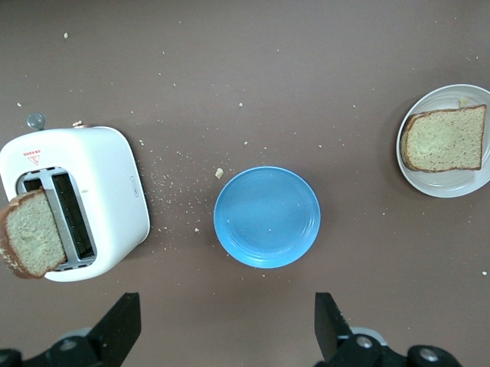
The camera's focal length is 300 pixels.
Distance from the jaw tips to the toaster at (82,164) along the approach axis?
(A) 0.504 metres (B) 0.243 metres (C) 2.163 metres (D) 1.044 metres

B

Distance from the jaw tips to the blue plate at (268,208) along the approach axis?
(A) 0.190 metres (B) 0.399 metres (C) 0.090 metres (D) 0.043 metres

B

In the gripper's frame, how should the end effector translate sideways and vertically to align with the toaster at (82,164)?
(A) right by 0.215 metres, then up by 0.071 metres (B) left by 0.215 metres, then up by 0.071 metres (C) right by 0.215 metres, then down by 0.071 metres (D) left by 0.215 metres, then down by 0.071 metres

B

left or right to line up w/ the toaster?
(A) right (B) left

B

